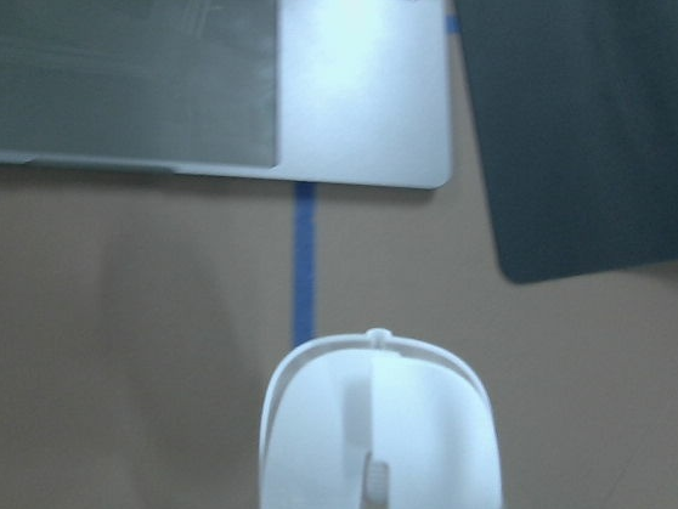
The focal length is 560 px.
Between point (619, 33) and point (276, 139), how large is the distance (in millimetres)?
215

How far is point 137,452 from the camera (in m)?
0.212

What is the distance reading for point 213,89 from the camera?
0.239 m

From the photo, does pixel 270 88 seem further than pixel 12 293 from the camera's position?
Yes

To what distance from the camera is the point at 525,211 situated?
28.3cm

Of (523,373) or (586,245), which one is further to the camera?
(586,245)

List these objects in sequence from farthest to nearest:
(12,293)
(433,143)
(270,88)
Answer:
(433,143)
(270,88)
(12,293)

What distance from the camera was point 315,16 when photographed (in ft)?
0.860

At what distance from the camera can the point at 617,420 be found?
281mm

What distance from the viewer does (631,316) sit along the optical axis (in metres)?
0.294

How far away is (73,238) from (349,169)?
0.391ft

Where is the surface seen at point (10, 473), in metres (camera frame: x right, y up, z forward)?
(-0.118, -0.078, 0.199)

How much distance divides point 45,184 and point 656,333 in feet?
0.982

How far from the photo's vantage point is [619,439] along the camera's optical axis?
0.279m

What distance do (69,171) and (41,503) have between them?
0.124 metres

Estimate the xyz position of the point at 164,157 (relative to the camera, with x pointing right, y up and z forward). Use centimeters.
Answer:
(-7.1, 4.0, 22.9)

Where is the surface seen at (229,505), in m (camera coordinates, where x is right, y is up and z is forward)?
(-0.043, -0.098, 0.219)

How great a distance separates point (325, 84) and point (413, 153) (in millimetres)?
53

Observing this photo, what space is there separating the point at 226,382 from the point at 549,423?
6.04 inches

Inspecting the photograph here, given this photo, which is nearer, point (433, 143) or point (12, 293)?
point (12, 293)

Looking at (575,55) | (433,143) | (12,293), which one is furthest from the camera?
(575,55)

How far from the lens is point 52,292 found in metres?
0.211

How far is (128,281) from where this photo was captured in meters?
0.220
